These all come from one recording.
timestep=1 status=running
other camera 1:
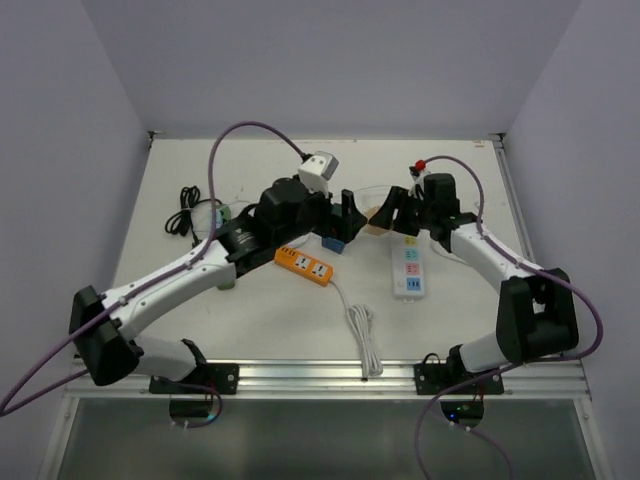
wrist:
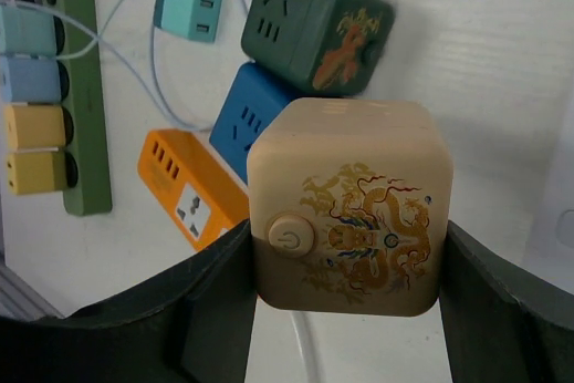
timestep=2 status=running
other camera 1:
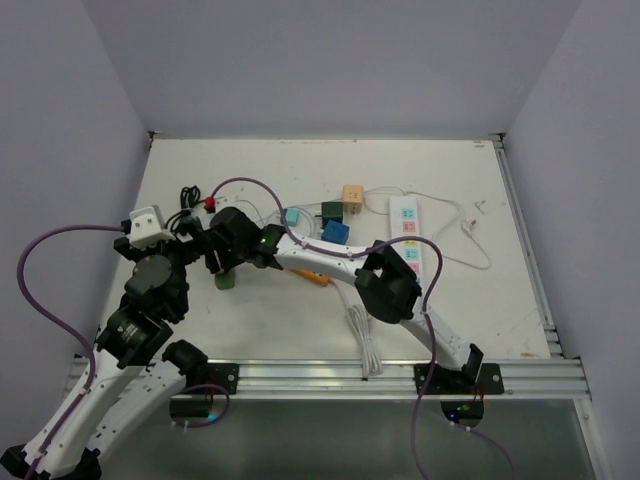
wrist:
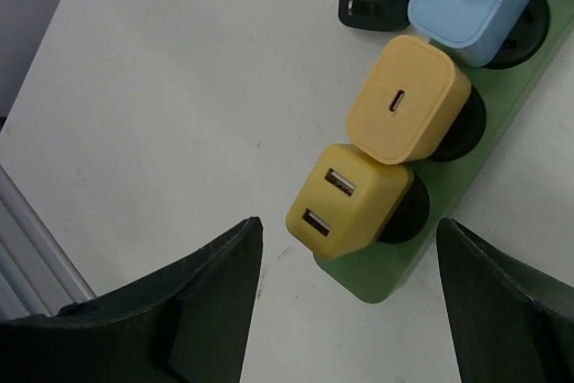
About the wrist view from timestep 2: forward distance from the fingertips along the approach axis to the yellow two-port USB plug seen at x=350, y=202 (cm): 1.0
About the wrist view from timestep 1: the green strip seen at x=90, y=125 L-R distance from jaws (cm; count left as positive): 26.3
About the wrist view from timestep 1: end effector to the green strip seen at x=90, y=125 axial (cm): 23.5
